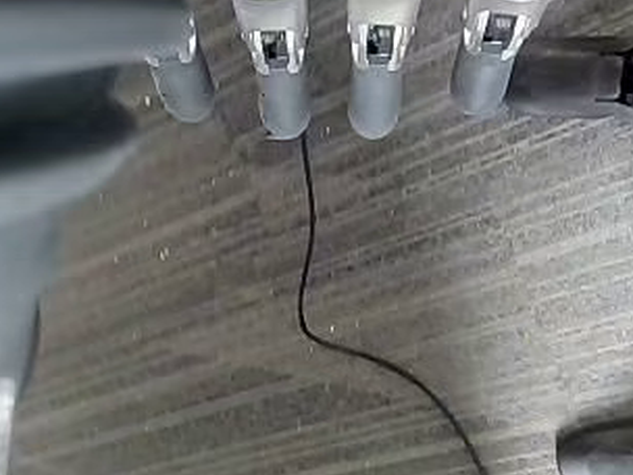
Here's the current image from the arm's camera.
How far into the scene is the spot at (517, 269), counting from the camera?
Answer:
roughly 616 millimetres
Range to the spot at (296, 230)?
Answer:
roughly 675 millimetres
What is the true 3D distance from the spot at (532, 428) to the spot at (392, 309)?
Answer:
roughly 177 millimetres
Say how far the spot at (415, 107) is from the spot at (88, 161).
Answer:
roughly 565 millimetres
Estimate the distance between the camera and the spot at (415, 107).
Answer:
roughly 604 millimetres
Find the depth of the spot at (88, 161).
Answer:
roughly 63 millimetres
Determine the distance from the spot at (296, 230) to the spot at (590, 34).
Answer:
roughly 326 millimetres
